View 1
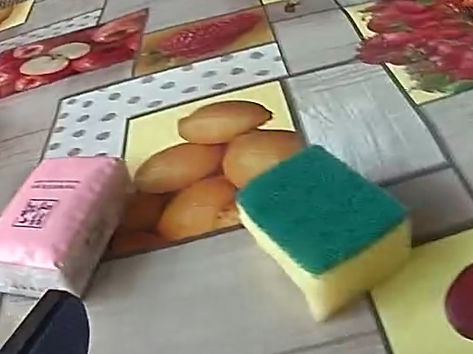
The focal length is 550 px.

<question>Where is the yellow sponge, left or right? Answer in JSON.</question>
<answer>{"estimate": "right"}</answer>
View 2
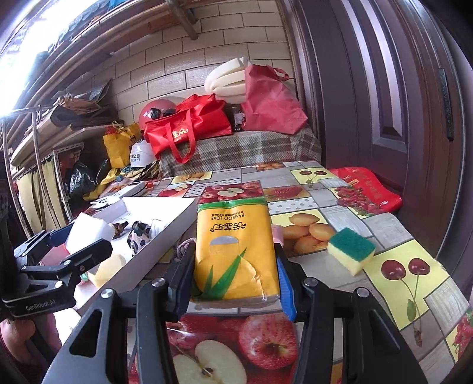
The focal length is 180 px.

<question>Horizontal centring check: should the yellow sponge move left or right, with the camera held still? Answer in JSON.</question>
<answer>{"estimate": "left"}</answer>
